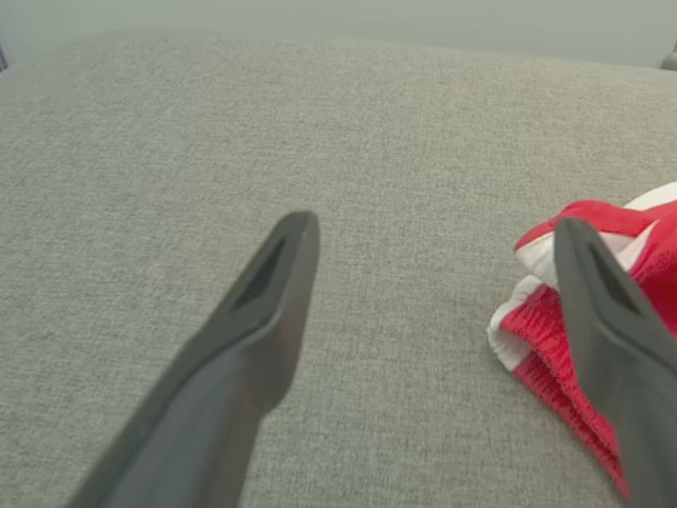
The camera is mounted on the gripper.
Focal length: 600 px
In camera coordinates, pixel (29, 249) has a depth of 268 millimeters.
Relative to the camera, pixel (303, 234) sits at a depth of 99 millimeters.
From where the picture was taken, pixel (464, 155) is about 300 millimeters away.
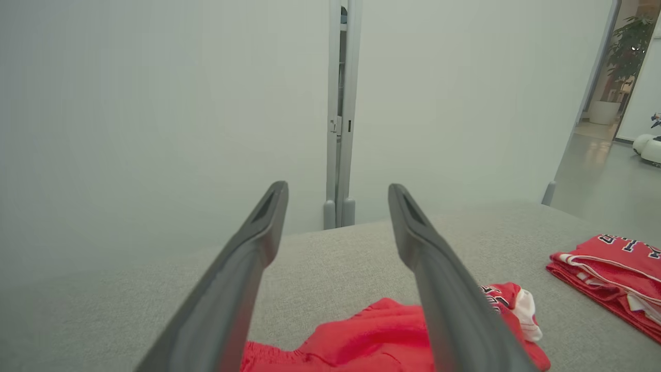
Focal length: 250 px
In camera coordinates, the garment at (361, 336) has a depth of 213 millimeters.
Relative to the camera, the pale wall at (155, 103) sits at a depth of 589 millimeters.
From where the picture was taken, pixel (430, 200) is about 963 millimeters away.
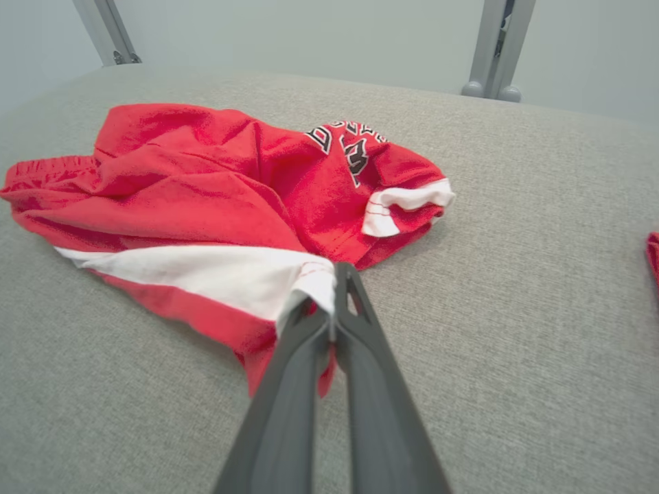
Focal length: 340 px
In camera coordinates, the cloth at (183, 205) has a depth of 170 millimeters.
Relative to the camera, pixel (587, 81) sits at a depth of 585 millimeters.
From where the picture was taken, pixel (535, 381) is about 155 millimeters away.
